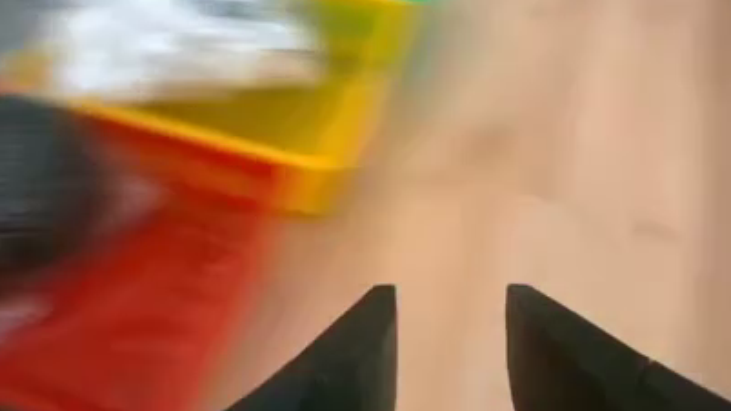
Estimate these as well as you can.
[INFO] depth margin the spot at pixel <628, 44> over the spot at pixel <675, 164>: 5 cm
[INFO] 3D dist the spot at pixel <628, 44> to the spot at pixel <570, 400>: 34 cm
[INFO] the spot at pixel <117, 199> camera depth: 26 cm
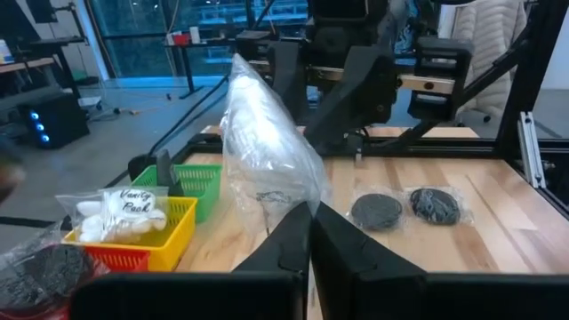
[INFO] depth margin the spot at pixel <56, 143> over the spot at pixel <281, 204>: 300 cm
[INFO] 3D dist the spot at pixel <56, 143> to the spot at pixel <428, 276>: 398 cm
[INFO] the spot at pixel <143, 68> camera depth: 498 cm
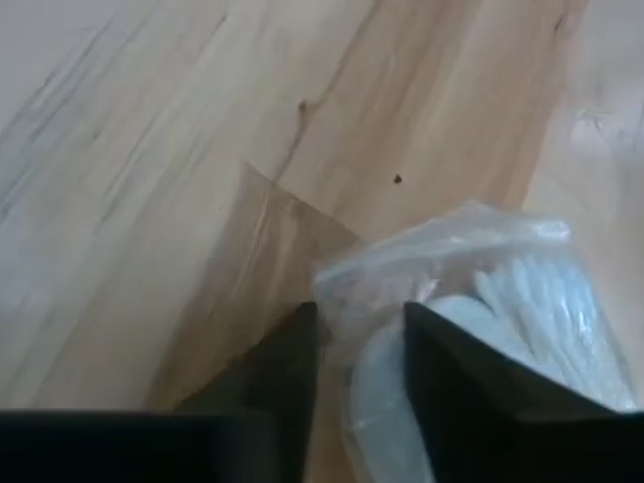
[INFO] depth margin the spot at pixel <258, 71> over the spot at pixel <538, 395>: 5 cm
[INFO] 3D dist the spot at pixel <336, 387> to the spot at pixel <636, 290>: 13 cm
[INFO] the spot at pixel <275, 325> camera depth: 11 cm
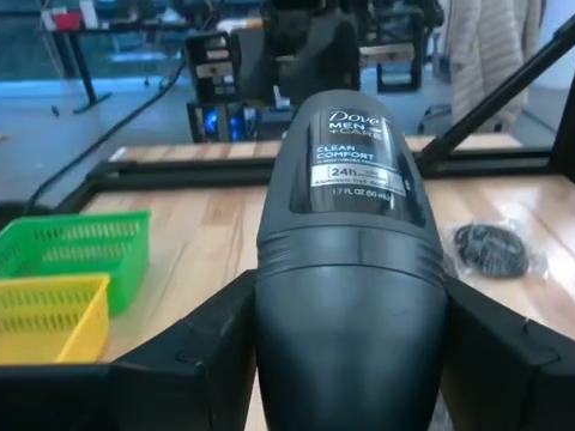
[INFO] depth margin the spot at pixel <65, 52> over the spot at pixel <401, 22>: 418 cm
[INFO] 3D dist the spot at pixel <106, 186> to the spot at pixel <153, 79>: 439 cm
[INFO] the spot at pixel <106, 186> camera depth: 61 cm
